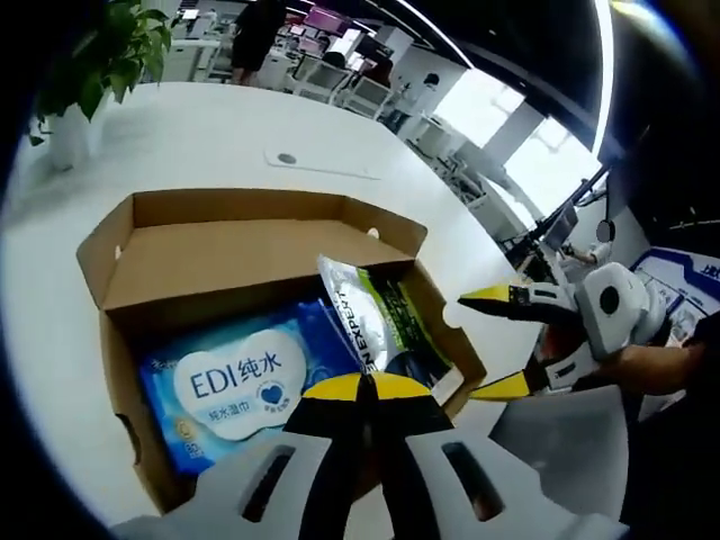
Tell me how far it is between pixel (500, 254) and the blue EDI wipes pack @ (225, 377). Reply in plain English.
My estimate is 32.9 inches.
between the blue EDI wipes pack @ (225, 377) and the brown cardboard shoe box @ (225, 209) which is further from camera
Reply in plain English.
The brown cardboard shoe box, I'd say.
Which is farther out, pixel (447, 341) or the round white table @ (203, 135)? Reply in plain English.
The round white table @ (203, 135), it's more distant.
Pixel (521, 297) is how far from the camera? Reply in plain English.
7.2 inches from the camera.
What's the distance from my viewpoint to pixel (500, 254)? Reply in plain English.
29.2 inches from the camera.
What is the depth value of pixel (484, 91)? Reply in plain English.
Estimated at 153.1 inches.
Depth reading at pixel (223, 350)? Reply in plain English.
Somewhere near 5.8 inches.
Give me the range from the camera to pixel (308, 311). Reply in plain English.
I'd say 7.3 inches.
